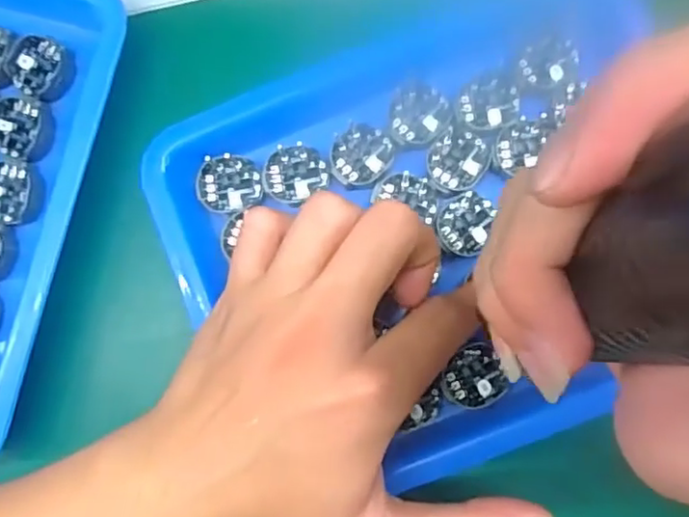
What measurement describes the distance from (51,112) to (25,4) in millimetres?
49

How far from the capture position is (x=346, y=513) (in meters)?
0.205

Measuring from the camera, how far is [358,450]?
0.198 meters

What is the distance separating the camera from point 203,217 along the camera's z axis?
0.277 m

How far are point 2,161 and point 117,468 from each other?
157mm

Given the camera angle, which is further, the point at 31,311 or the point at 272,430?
the point at 31,311

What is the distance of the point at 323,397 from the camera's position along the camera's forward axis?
196mm

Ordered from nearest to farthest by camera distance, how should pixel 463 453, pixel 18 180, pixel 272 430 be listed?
pixel 272 430, pixel 463 453, pixel 18 180

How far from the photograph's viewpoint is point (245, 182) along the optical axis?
0.281 meters

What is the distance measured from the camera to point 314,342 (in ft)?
0.651

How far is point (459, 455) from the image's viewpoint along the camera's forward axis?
25.5cm

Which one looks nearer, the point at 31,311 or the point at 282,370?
the point at 282,370

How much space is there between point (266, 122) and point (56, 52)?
0.102 metres

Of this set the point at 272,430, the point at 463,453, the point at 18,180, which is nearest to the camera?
the point at 272,430

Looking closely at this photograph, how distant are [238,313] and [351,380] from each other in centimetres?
5.2

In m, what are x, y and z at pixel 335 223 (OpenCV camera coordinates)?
(-0.003, -0.012, 0.209)

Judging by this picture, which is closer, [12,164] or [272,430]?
[272,430]

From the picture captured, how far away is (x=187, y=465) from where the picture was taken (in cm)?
21.2

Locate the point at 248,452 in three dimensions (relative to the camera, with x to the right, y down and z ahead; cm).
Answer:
(-3.1, 6.2, 20.3)

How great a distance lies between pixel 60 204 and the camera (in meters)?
0.272

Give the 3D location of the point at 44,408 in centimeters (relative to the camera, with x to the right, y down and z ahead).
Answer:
(-13.4, 6.7, 28.6)

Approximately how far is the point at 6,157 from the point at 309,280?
0.172 m

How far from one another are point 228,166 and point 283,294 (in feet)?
0.296
